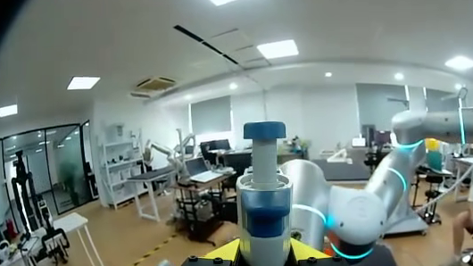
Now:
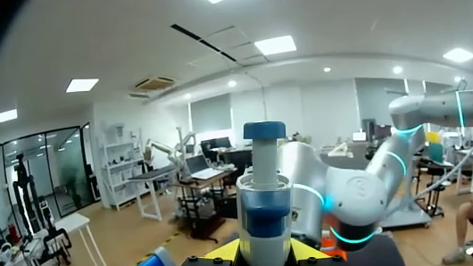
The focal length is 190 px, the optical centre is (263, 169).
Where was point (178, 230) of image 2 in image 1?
[175, 232]
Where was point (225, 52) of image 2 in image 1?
[227, 54]
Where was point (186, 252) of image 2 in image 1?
[185, 253]
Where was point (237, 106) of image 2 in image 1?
[238, 109]
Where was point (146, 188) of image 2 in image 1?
[145, 188]
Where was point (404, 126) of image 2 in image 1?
[406, 141]
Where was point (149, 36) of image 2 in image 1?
[152, 36]
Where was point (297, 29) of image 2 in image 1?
[300, 34]
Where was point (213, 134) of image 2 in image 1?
[213, 136]
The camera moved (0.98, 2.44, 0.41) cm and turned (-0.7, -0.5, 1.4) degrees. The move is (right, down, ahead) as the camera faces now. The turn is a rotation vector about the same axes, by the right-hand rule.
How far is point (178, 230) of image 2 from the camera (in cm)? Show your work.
Match in image 1: (175, 232)
Lens distortion: too large to triangulate
Depth ≈ 240.8 cm
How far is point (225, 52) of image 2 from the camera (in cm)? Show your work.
Match in image 1: (227, 54)
Lens distortion: too large to triangulate
Depth ≈ 270.2 cm
